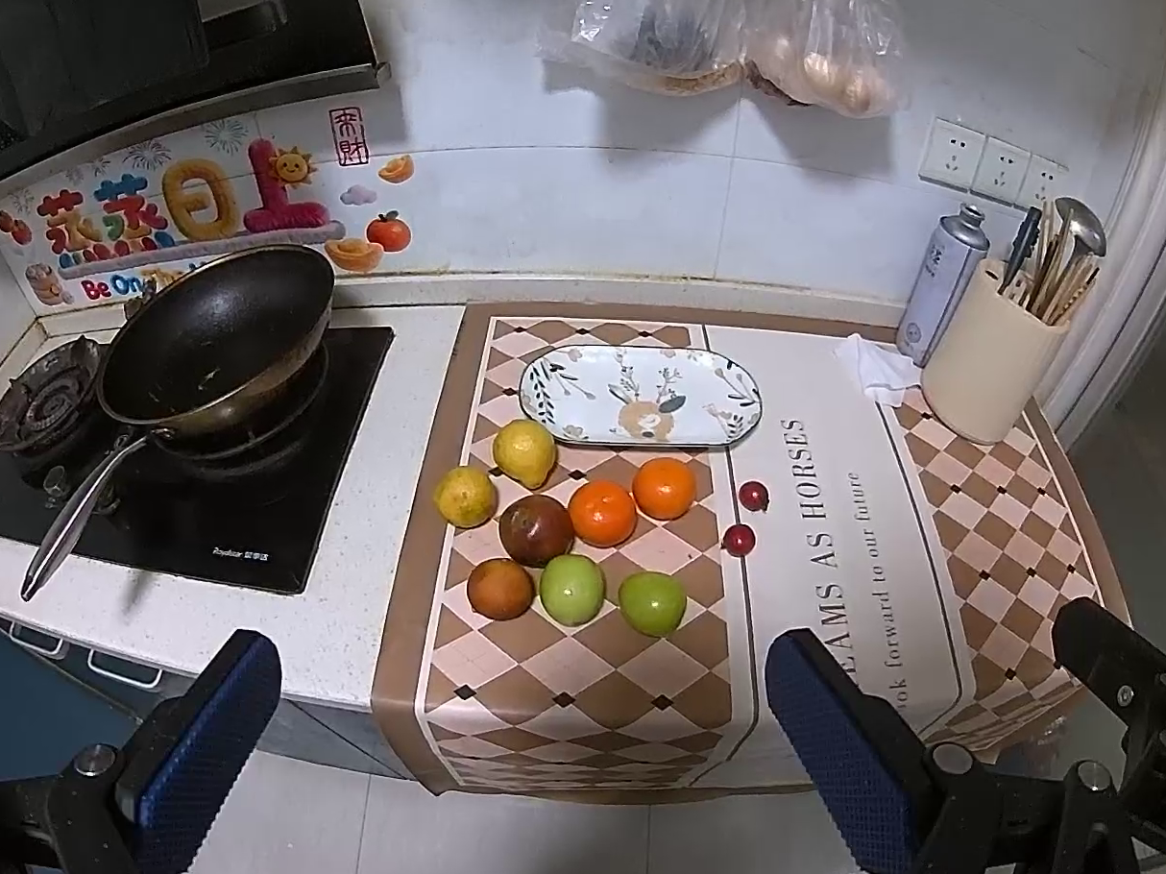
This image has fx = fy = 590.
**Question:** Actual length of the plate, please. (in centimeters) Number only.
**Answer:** 27.8

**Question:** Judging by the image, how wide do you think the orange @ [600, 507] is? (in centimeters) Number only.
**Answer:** 6.1

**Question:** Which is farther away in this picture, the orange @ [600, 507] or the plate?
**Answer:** plate

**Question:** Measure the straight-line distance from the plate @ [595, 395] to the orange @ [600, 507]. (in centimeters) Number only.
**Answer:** 18.3

